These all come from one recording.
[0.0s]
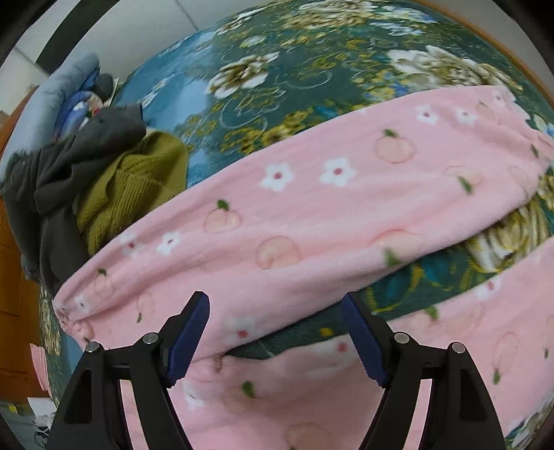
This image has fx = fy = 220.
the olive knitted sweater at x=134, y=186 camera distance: 25.0 cm
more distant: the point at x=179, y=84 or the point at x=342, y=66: the point at x=179, y=84
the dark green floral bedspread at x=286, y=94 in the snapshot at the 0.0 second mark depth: 28.3 cm
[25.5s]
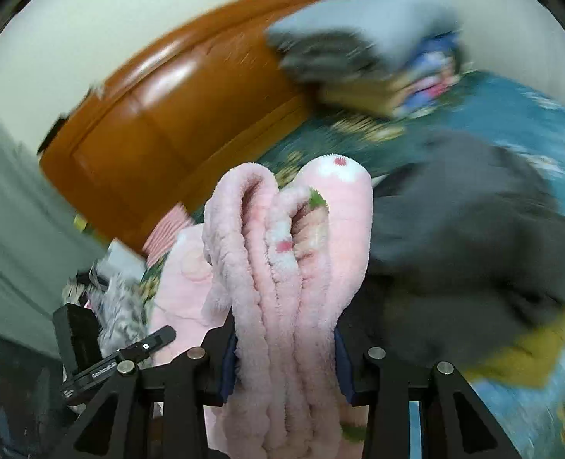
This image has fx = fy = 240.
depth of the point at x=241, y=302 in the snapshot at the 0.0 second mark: 17.8 cm
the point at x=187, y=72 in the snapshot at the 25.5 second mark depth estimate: 64.1 cm
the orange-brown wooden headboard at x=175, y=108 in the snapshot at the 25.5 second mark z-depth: 68.8 cm
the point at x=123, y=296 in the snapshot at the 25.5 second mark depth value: 64.4 cm
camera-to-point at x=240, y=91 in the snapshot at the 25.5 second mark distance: 74.9 cm
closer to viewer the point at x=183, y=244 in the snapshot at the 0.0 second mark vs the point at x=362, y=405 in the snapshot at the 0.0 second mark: the point at x=362, y=405 in the snapshot at the 0.0 second mark
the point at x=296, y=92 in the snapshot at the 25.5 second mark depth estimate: 83.4 cm
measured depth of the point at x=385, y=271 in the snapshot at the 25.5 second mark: 24.8 cm
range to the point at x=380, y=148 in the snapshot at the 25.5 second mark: 62.2 cm
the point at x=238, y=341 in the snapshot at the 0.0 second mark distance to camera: 16.8 cm
